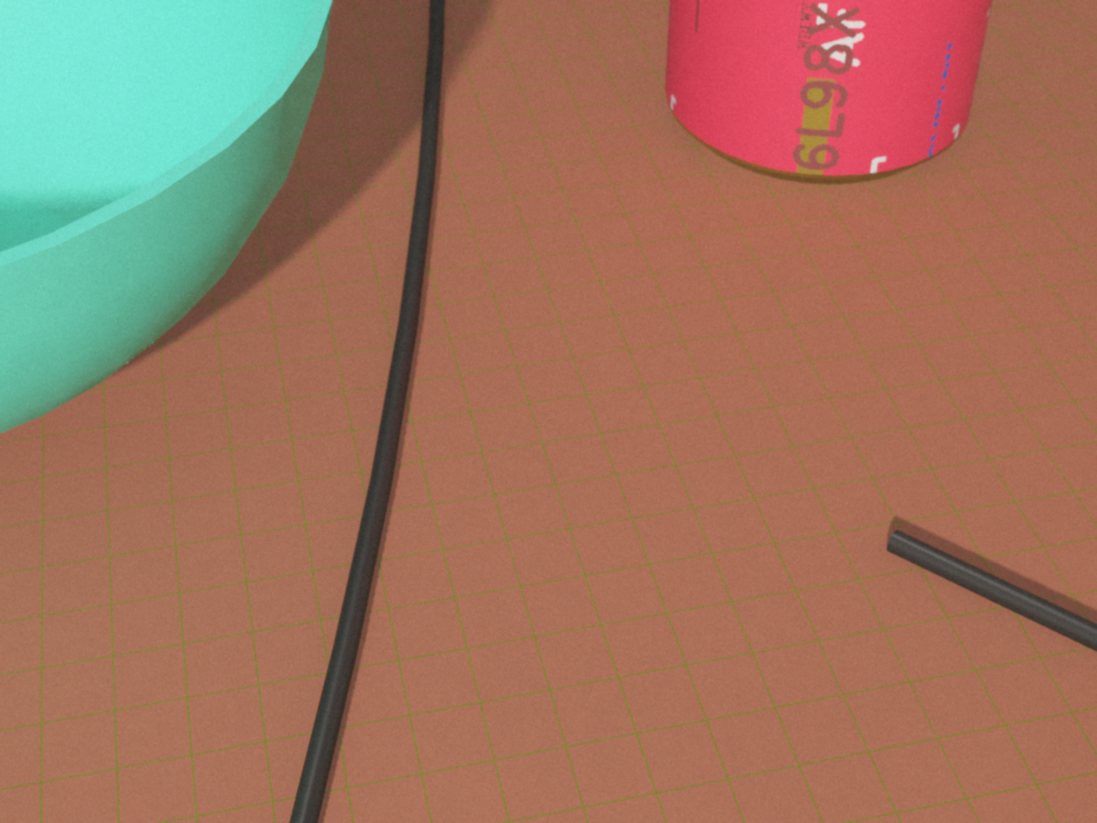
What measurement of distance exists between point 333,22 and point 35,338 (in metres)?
0.182

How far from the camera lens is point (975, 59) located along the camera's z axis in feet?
1.086

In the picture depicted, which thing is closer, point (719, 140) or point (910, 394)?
point (910, 394)

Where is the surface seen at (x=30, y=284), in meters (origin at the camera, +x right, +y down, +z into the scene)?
(-0.069, -0.017, 0.218)

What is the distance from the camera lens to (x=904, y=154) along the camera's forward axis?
0.331 meters

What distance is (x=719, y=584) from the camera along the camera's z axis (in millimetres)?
255

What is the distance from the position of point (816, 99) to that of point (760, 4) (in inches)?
0.87

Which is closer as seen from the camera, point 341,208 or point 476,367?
point 476,367

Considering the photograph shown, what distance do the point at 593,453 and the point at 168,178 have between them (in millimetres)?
88

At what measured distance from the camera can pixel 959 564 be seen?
0.253 m

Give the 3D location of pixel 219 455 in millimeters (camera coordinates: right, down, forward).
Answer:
(-56, 8, 277)

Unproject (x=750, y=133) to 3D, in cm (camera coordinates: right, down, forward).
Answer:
(4.1, -5.6, 33.0)

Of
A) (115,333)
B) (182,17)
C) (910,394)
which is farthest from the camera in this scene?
(182,17)

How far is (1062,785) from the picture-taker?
0.227 metres

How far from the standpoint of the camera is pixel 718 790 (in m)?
0.226

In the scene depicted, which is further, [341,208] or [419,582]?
[341,208]

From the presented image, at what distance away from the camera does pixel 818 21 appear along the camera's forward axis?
30.8 cm

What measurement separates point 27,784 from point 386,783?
0.164ft

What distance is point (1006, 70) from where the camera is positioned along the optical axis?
0.371m

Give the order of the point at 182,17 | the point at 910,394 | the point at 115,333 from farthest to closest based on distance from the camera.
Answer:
the point at 182,17 → the point at 910,394 → the point at 115,333

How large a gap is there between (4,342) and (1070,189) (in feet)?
0.712

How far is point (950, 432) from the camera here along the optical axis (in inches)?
11.05

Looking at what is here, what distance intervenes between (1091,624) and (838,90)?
122 mm
